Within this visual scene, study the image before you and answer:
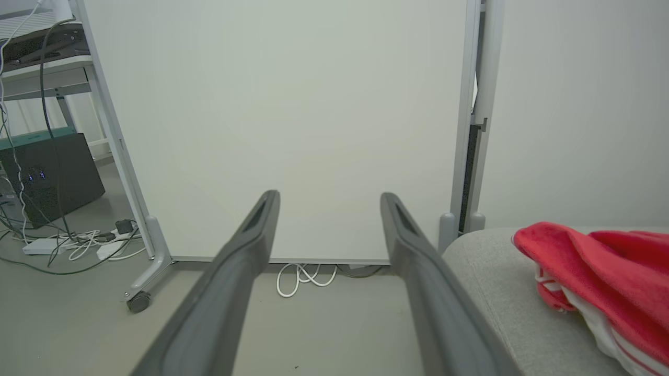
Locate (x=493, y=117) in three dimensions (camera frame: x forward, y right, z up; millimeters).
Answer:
(621, 399, 171)

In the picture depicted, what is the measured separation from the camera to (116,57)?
684 millimetres

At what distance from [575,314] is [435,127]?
1.596 ft

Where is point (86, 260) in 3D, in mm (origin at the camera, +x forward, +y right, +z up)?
(1072, -1066, -324)

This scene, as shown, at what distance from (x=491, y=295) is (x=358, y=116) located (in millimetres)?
488

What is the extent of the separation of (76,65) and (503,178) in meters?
1.274

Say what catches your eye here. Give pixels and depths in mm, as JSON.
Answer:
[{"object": "red garment", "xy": [601, 271], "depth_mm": 210}, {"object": "power strip", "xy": [46, 246], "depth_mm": 1175}]

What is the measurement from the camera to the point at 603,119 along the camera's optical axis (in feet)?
1.907

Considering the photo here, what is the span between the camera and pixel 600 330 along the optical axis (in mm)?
209

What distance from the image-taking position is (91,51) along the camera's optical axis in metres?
0.687

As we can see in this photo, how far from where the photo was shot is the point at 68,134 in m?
1.636

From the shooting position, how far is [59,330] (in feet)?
2.393

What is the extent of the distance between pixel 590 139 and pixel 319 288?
0.851 meters

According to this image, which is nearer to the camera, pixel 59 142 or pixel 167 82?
pixel 167 82

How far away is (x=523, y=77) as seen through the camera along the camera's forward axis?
0.577 metres

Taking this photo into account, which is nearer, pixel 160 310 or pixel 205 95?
pixel 205 95

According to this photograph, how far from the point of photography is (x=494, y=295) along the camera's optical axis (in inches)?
12.66

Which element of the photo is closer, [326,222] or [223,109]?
[223,109]
